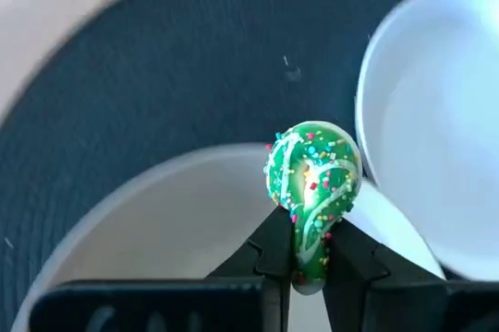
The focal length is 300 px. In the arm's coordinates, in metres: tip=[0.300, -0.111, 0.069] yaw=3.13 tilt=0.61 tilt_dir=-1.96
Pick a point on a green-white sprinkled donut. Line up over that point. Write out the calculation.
Green-white sprinkled donut: at (312, 180)
Going straight down, the gripper lands at: (308, 221)
Error right in the image ≈ -0.007 m
Error up in the image ≈ 0.010 m
Image right, in the arm's axes = (cos(yaw), sin(yaw)) = (cos(3.13), sin(3.13)) = (-1.000, 0.012)
Image up, in the arm's axes = (-sin(yaw), cos(yaw)) = (-0.012, -1.000)
Move = error right × image right + error up × image up = -0.007 × (-1.000, 0.012) + 0.010 × (-0.012, -1.000) = (0.007, -0.010) m
Target = tip + move = (0.300, -0.111) + (0.007, -0.010) = (0.307, -0.121) m
Length of the move = √(0.007² + (-0.010)²) = 0.012 m
Lined up before moving (within 0.02 m)? 0.012 < 0.02, so yes
